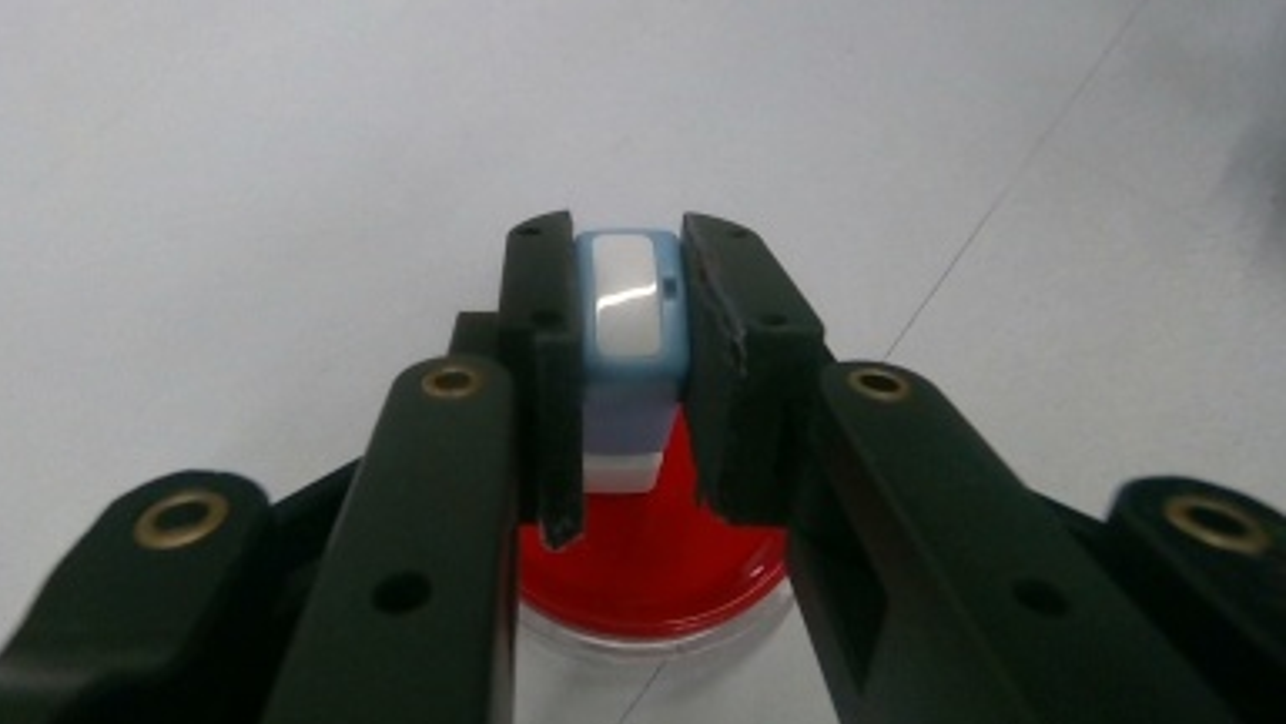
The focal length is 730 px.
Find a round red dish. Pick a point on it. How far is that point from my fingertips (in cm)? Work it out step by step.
Where the fingertips would meet: at (608, 314), depth ~ 10.8 cm
Round red dish: at (661, 571), depth ~ 13.1 cm
Forward = object depth - fingertip depth = 13.1 - 10.8 = 2.3 cm
Right of the fingertips ~ 1.1 cm
Down from the fingertips ~ 4.5 cm
Distance = sqrt(forward**2 + right**2 + down**2) = sqrt(2.3**2 + 1.1**2 + 4.5**2) = 5.2 cm
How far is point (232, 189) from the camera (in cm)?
18.4
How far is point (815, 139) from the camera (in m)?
0.201
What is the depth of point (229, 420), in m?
0.155
